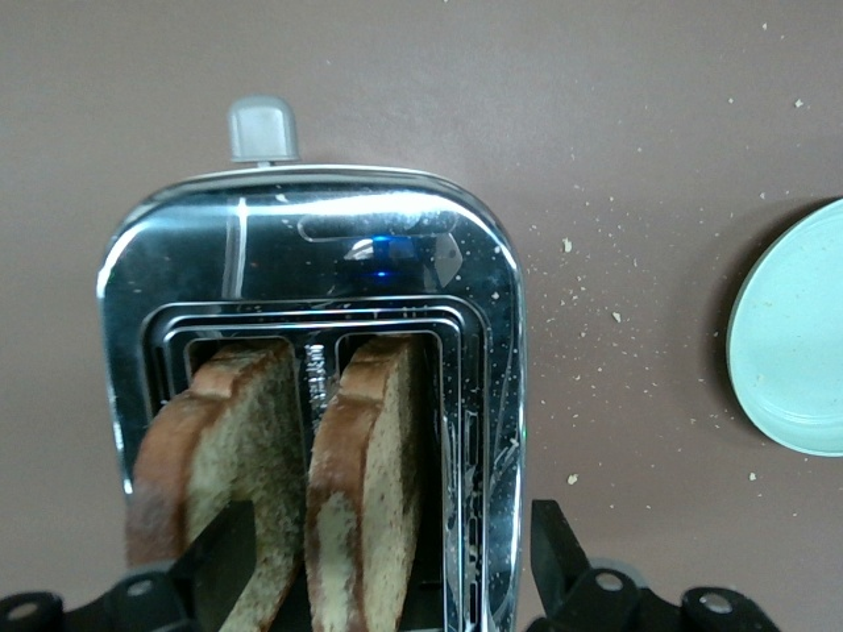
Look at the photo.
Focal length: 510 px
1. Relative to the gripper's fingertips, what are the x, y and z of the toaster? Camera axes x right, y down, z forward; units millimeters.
(-23, -83, 2)
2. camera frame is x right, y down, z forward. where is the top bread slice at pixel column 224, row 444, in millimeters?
(-64, 39, 161)
